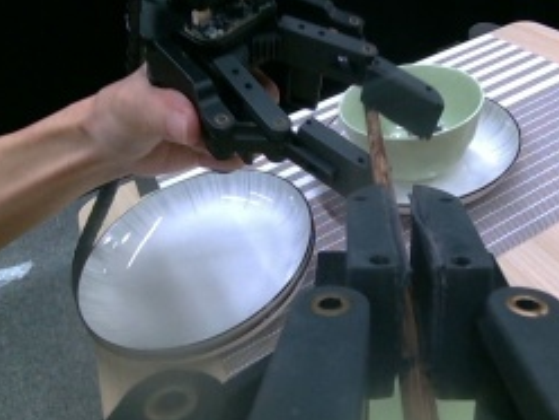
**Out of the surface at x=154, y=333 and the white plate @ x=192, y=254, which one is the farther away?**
The white plate @ x=192, y=254

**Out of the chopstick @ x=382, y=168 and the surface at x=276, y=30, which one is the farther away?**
The surface at x=276, y=30

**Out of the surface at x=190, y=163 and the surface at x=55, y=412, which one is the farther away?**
The surface at x=55, y=412

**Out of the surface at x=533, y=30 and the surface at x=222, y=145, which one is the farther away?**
The surface at x=533, y=30

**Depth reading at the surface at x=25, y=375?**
About 126.5 cm

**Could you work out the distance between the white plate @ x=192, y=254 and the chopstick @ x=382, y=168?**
About 26.0 cm

